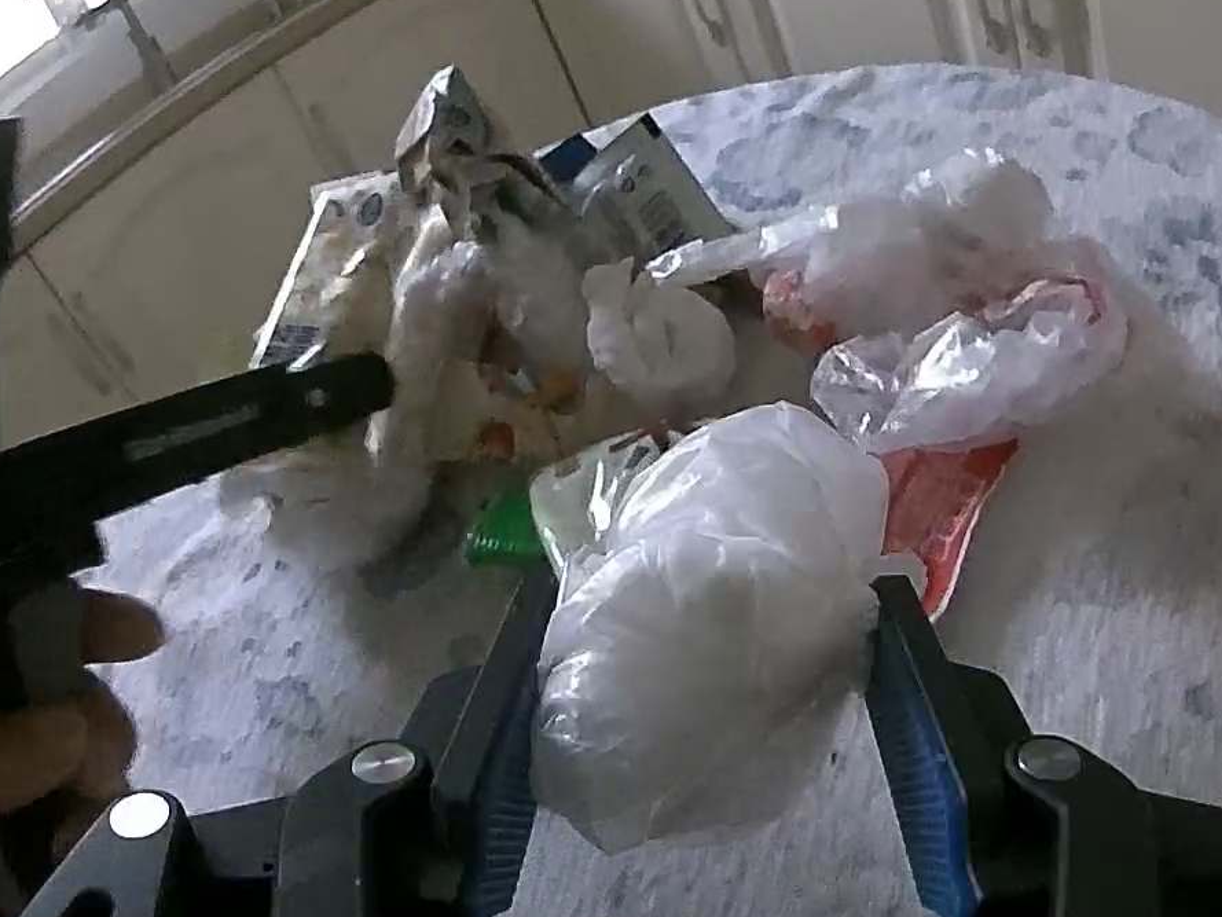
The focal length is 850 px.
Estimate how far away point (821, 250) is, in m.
0.198
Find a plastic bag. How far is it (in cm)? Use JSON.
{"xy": [707, 646], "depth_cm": 10.1}
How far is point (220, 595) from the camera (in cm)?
25.9
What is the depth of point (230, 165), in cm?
98.0
